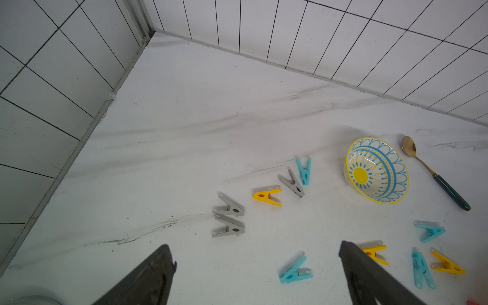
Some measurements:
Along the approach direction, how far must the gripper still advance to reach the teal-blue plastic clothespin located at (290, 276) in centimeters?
10.4
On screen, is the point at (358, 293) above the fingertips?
no
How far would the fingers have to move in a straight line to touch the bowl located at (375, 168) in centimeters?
37.3
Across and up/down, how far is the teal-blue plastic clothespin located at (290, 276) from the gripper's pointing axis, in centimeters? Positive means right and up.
6.5, -21.2
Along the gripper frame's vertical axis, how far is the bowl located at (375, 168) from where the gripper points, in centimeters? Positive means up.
-10.3
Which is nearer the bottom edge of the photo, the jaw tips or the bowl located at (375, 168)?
the jaw tips
